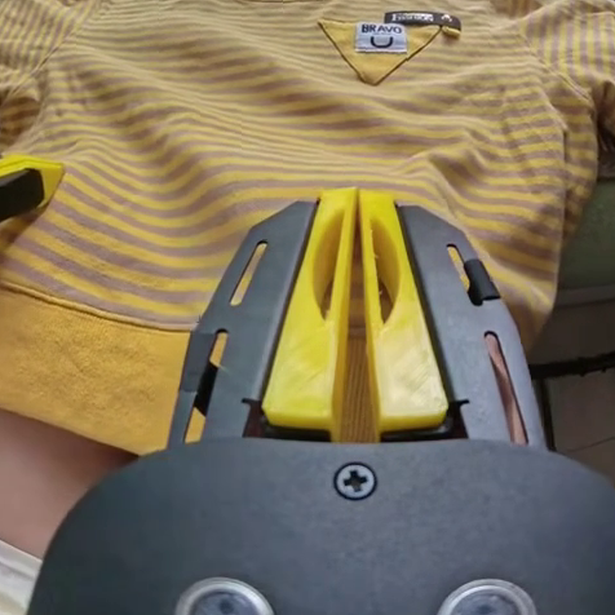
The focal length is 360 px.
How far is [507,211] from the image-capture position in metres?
0.25

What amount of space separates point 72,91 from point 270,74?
245mm

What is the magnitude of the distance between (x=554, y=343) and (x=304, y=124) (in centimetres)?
76.1

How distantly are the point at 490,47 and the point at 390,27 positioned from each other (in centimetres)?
12.4

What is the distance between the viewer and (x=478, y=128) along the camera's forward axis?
0.907ft

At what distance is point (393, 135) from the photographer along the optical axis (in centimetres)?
28.7

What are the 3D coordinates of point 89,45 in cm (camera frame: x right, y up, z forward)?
(-30.2, 30.4, 34.4)

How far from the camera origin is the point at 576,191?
252 mm

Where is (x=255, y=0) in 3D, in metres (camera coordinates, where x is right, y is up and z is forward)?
(-0.091, 0.404, 0.375)

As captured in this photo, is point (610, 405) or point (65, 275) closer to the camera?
point (65, 275)

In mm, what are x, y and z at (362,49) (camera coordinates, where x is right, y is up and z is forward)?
(53, 280, 326)

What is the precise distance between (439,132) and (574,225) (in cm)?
15.6

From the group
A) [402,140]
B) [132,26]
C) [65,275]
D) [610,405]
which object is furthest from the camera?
[610,405]

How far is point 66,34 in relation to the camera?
35.6 cm

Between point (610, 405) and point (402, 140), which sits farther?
point (610, 405)

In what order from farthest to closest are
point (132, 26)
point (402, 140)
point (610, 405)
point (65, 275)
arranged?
point (610, 405) > point (132, 26) > point (402, 140) > point (65, 275)

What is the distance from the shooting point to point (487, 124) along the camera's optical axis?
27.7 cm

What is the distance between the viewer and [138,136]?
0.977 ft

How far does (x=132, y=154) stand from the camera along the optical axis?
29.4 cm

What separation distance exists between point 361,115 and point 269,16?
0.23m

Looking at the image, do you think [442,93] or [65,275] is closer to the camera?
[65,275]

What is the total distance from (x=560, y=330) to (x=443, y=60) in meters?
0.70

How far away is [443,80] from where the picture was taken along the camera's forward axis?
0.30 metres
